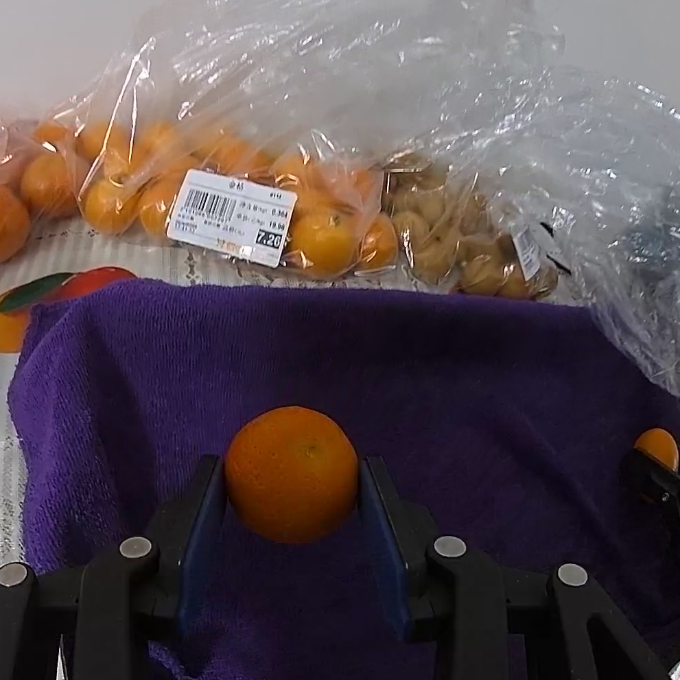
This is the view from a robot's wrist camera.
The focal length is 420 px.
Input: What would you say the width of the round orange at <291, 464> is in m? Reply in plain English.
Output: In reality, the round orange at <291, 464> is 0.035 metres wide.
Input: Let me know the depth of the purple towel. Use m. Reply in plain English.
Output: The estimated depth of the purple towel from the camera is 0.187 metres.
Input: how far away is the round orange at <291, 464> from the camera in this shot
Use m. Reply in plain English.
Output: The range from the camera to the round orange at <291, 464> is 0.107 metres.
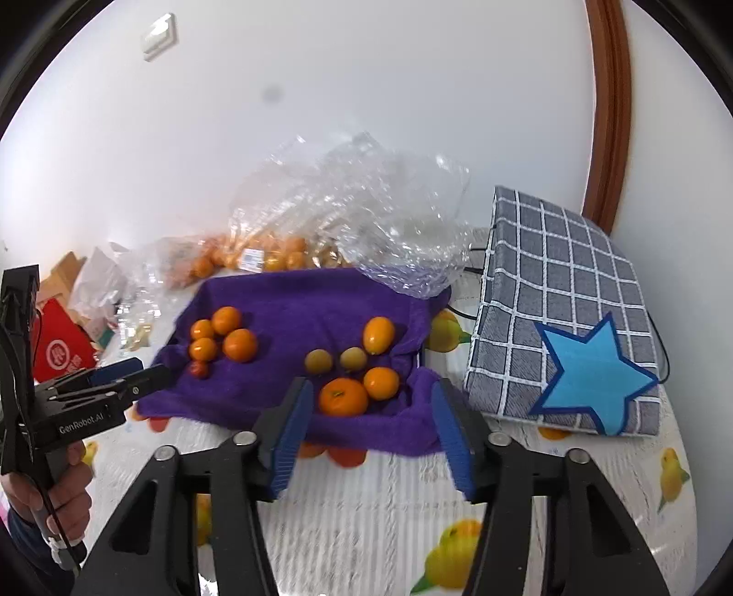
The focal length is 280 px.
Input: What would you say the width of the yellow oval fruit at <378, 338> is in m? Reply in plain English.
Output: In reality, the yellow oval fruit at <378, 338> is 0.033 metres wide.
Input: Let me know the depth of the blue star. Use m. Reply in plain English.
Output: The estimated depth of the blue star from the camera is 0.212 metres.
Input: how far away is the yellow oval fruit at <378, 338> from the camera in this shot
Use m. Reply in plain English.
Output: The range from the camera to the yellow oval fruit at <378, 338> is 0.287 metres.
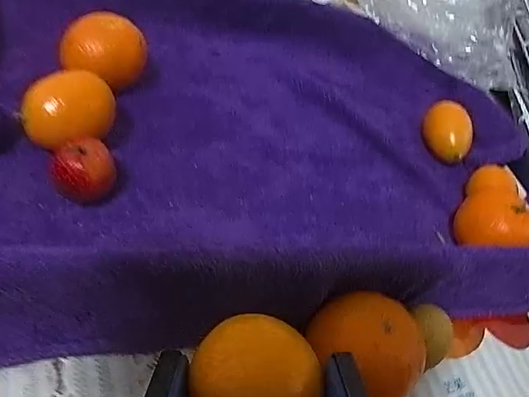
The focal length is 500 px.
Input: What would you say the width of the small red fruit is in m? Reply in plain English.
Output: In reality, the small red fruit is 0.022 metres wide.
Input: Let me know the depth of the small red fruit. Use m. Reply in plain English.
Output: The estimated depth of the small red fruit from the camera is 0.160 metres.
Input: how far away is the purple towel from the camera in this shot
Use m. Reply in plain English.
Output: The range from the camera to the purple towel is 0.220 metres.
